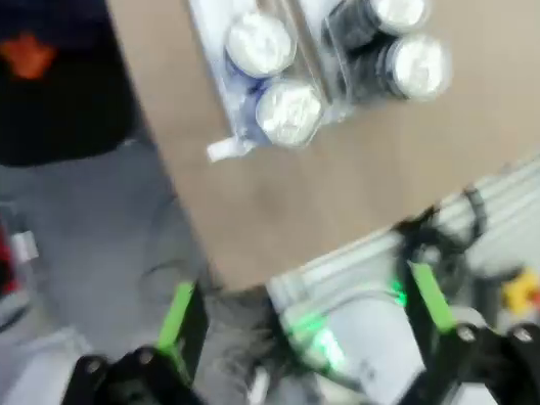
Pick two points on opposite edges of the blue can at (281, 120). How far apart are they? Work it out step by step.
Actual span: about 4.7 cm
Edges: (279, 145), (287, 79)
Apparent span = sqrt((287 - 279)^2 + (145 - 79)^2) = 66 px
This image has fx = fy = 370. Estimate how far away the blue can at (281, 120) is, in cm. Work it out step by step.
Distance = focal length * actual span / apparent span = 370 * 4.7 / 66 = 26.3 cm
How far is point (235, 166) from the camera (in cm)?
39.8
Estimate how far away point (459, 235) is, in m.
0.640
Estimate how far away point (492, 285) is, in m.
0.627
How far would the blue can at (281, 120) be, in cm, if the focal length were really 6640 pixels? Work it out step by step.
Distance = focal length * actual span / apparent span = 6640 * 4.7 / 66 = 472.8 cm
